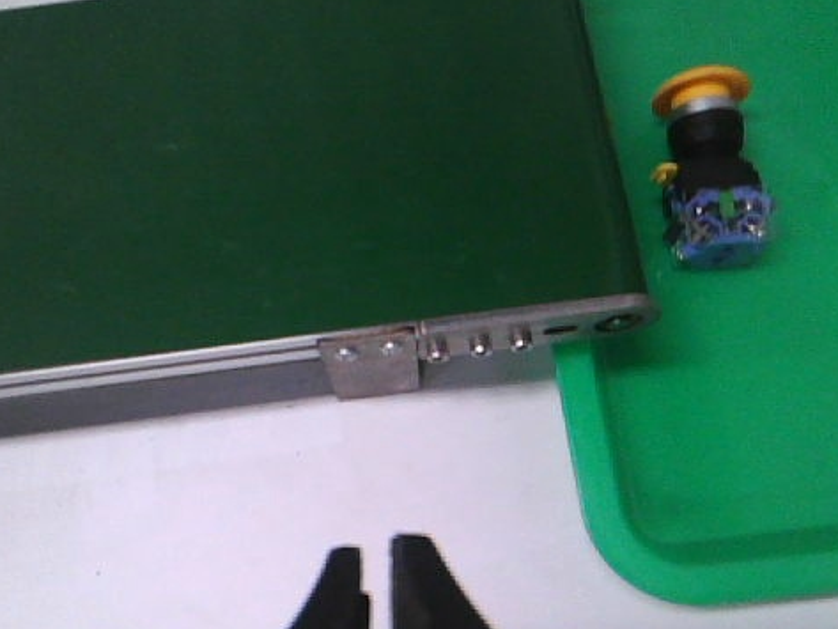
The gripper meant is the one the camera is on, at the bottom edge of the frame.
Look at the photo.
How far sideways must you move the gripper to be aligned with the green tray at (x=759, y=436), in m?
Around 0.142 metres right.
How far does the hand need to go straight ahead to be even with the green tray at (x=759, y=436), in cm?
About 20.6 centimetres along the axis.
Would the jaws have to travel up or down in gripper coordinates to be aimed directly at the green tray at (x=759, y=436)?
Move the gripper down.
